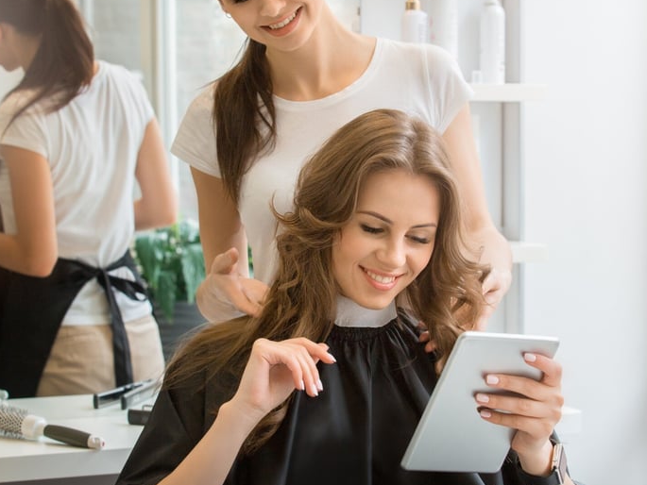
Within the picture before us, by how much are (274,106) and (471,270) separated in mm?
478

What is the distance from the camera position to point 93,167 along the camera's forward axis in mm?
2131

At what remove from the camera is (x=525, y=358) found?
130 cm

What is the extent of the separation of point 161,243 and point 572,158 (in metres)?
1.01

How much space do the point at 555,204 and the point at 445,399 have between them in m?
1.14

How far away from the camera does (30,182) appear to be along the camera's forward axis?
6.82ft

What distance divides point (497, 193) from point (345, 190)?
0.94m

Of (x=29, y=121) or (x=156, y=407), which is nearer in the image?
(x=156, y=407)

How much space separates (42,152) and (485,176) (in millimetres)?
1024

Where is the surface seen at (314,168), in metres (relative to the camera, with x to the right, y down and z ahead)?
(-0.02, -0.12, 1.54)

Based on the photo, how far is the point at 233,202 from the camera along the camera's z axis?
179cm

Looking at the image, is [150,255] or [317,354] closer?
[317,354]

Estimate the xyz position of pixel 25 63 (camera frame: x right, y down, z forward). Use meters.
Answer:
(-0.64, -0.38, 2.06)

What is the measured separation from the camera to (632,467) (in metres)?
2.45

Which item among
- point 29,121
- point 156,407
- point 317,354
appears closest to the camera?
point 317,354

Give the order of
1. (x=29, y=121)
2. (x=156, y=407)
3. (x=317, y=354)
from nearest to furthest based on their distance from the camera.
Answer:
(x=317, y=354) → (x=156, y=407) → (x=29, y=121)

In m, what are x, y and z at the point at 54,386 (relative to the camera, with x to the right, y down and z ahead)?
(-0.60, 0.32, 2.17)

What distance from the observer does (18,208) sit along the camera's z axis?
206 cm

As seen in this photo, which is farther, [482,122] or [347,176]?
[482,122]

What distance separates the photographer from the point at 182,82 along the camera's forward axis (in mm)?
2168

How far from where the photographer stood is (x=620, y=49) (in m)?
2.36

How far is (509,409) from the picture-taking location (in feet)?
4.40

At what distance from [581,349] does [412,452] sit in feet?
3.75
